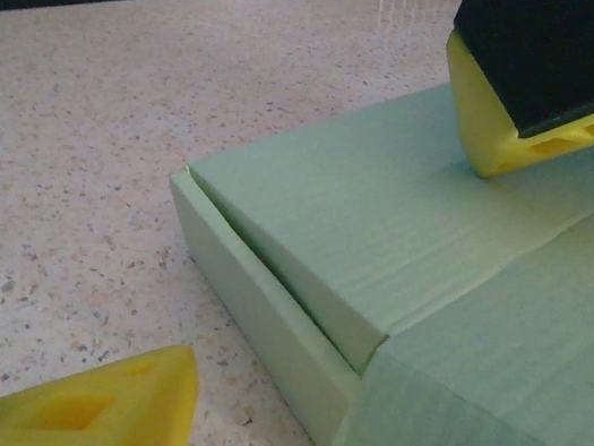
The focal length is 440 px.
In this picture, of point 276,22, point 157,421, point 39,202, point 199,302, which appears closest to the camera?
point 157,421

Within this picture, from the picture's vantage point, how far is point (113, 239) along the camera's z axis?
7.13 inches

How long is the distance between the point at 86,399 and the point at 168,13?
15.89 inches

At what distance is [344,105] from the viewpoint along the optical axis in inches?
10.76

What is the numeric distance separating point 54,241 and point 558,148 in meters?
0.179

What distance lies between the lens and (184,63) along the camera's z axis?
12.40 inches

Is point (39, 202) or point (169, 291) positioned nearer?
point (169, 291)

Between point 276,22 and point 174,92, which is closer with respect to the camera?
point 174,92

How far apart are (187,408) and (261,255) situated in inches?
1.54

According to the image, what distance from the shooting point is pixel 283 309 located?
0.340ft

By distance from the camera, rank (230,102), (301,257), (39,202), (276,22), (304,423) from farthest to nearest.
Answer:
(276,22) → (230,102) → (39,202) → (304,423) → (301,257)

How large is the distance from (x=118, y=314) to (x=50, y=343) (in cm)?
2.2

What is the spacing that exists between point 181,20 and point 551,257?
379 mm

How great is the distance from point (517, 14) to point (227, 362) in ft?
0.404

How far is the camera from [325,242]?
0.338ft

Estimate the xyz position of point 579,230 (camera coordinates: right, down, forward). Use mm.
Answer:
(66, 2, 101)

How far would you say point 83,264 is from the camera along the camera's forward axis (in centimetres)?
17.1

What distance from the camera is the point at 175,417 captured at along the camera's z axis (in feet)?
0.280

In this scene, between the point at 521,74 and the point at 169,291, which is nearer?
the point at 521,74

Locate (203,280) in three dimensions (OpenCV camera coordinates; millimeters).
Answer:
(-35, 21, 167)

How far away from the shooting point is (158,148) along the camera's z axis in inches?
9.10

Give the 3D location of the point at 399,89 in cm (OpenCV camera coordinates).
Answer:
(7.0, -9.0, 29.3)

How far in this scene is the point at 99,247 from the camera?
178 mm
